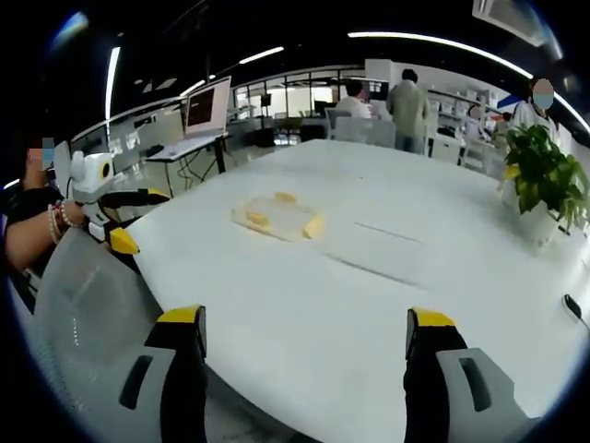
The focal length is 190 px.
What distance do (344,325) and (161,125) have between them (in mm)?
6693

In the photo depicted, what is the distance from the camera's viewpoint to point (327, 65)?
13.403ft

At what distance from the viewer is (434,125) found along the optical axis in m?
2.424

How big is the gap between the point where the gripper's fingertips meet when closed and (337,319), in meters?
0.107

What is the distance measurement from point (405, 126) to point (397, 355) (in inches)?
105.31

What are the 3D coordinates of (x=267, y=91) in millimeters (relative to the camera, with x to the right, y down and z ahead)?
(-1029, -4005, 4834)

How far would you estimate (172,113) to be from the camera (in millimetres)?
4482

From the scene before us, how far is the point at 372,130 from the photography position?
4.212 feet

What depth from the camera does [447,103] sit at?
3.817 m

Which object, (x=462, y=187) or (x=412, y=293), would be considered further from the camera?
(x=462, y=187)

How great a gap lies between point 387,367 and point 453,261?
227 millimetres

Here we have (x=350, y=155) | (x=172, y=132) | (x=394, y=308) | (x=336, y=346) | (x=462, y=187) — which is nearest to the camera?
(x=336, y=346)

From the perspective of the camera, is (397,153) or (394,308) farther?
(397,153)

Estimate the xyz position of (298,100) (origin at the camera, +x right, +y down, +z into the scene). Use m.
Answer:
(-0.107, -3.542, 4.741)

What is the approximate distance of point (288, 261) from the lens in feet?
0.984

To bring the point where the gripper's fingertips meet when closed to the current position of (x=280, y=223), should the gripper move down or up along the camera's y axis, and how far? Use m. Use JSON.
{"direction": "up", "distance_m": 0.057}

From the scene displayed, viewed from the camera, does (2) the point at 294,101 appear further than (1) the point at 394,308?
Yes

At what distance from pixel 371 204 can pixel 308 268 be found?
9.58 inches

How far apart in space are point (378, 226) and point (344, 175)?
0.290m

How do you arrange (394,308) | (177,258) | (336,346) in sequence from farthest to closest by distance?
1. (177,258)
2. (394,308)
3. (336,346)

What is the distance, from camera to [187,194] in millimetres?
567

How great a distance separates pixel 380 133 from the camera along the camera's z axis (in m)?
1.269

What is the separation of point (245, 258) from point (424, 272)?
0.289 meters

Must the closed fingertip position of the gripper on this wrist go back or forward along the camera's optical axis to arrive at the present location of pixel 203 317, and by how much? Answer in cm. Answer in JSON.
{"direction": "back", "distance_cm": 3.4}

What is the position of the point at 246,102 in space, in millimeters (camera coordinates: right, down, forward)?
(-1708, -3763, 5010)

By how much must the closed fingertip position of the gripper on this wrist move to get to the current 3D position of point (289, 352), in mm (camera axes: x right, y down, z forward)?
(-24, 82, 52)

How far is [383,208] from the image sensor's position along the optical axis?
0.424m
